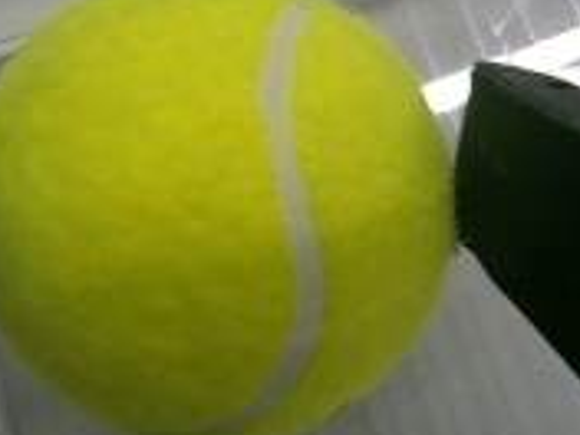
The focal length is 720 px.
**Point x=463, y=397: less than 260 mm from camera? (yes/no)**
yes

**Estimate the camera's range to point x=420, y=196. Use millimeters. Digits only.**
94

**what is distance of point x=492, y=44 to the camera
Use millimeters. Digits only.**
148

**How much deeper does point x=482, y=406 sit in the image than point x=110, y=133, in millimeters? Digits only.**
56

**Distance, point x=492, y=44 to point x=463, y=397, in millimeters? Digits only.**
67

